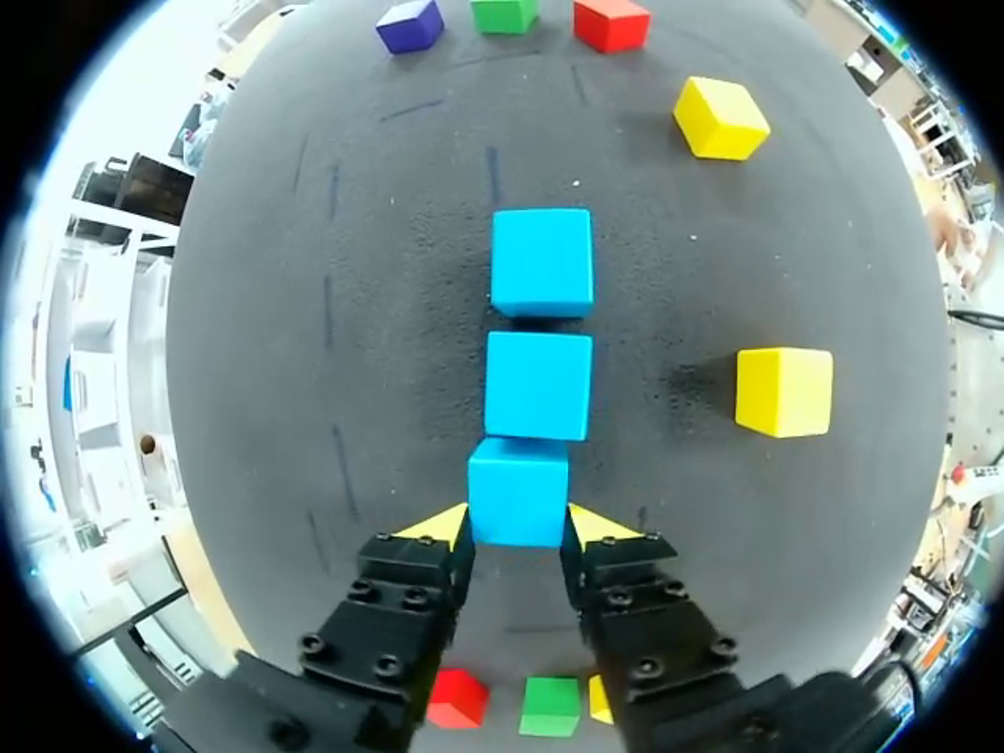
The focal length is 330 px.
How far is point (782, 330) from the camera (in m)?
0.108
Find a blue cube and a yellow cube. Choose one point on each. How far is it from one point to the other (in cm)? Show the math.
Blue cube: at (542, 247), depth ≈ 9.0 cm
Yellow cube: at (782, 383), depth ≈ 8.2 cm
Offset in the image plane ≈ 8.8 cm
Depth offset = 9.0 - 8.2 = 0.8 cm
Distance = √(offset in the image plane² + depth offset²) = √(8.8² + 0.8²) = 8.8 cm
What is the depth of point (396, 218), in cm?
12.6
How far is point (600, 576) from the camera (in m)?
0.068
